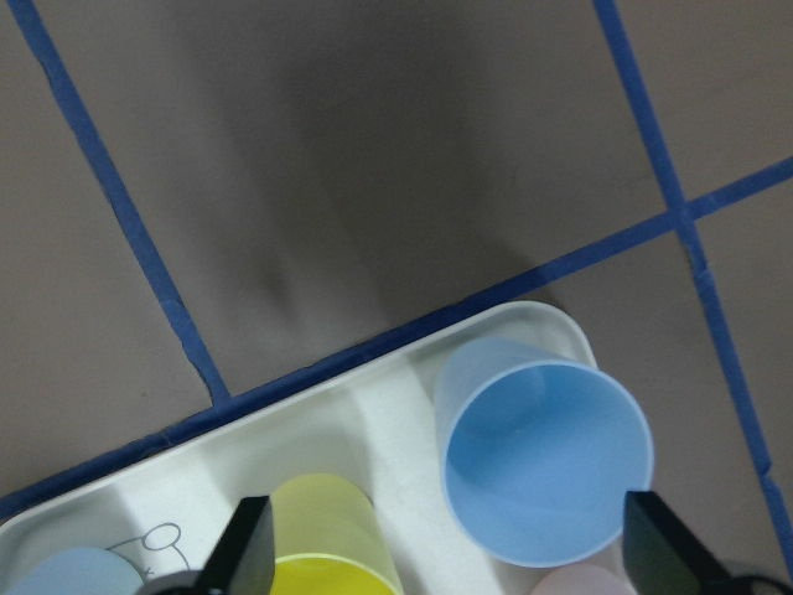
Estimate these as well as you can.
**Question:** If the next step is grabbing the pale blue IKEA cup located at column 545, row 460, which way, right or left in the camera image, should the gripper head?
**Answer:** right

**Question:** If the goal is to get the pale blue IKEA cup located at column 545, row 460 nearer the photo's vertical midline, should I tap its left or right side?
**Answer:** right

